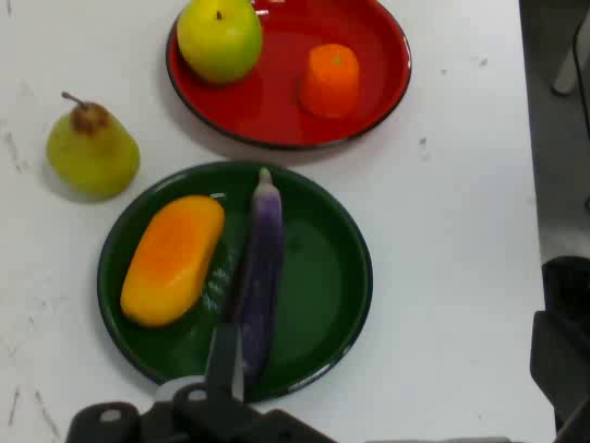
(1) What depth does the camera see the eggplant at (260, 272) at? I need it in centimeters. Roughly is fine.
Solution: About 52 cm
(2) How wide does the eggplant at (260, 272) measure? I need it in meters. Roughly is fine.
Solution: About 0.03 m
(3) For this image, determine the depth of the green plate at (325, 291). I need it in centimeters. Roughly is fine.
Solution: About 55 cm
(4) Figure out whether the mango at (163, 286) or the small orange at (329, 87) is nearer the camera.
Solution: The mango
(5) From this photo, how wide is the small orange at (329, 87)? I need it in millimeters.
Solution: About 53 mm
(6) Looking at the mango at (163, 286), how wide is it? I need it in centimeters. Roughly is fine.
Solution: About 6 cm
